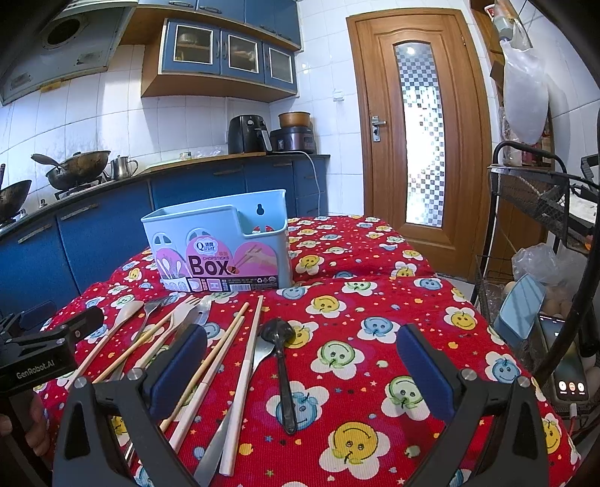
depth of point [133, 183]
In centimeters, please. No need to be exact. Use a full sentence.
Point [133, 183] lies at roughly 61 cm from the camera.
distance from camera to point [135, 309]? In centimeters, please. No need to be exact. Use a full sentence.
Point [135, 309] is at a depth of 23 cm.
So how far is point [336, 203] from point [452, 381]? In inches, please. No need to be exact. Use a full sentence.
From point [336, 203] to point [452, 381] it is 66 in.
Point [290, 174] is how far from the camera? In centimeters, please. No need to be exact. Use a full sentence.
In this image, the depth of point [290, 174] is roughly 129 cm.
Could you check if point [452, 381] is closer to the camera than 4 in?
Yep
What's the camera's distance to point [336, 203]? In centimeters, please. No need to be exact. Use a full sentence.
The camera sees point [336, 203] at a depth of 166 cm.
